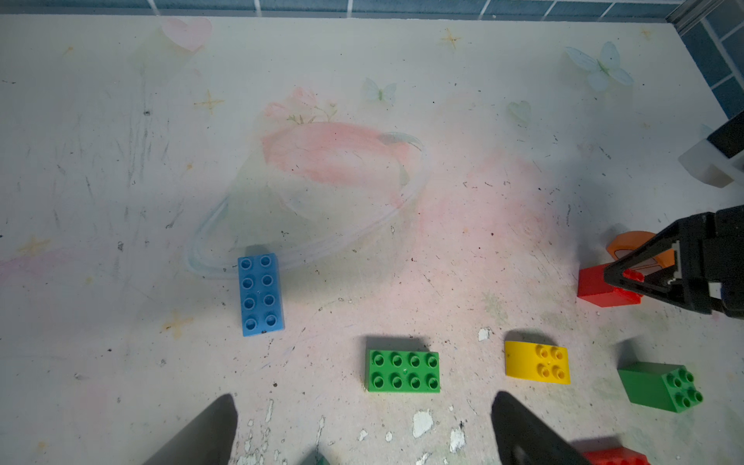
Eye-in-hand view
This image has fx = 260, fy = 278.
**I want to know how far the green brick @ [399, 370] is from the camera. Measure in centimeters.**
Close to 22.4 cm.

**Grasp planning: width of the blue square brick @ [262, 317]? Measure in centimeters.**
That'd be about 3.4 cm.

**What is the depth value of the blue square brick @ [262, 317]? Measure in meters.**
I'd estimate 0.218 m.

